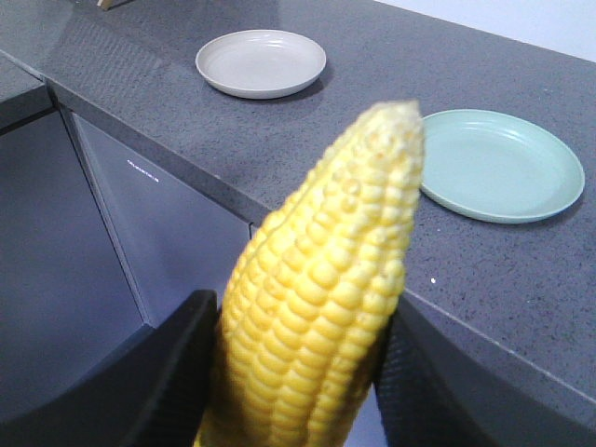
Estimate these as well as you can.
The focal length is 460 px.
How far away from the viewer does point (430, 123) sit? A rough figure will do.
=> Approx. 61 cm.
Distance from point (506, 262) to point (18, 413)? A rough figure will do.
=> Approx. 112 cm.
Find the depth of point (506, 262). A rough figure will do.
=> Approx. 48 cm.
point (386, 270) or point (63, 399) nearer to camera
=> Point (63, 399).
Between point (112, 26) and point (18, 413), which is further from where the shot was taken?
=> Point (18, 413).
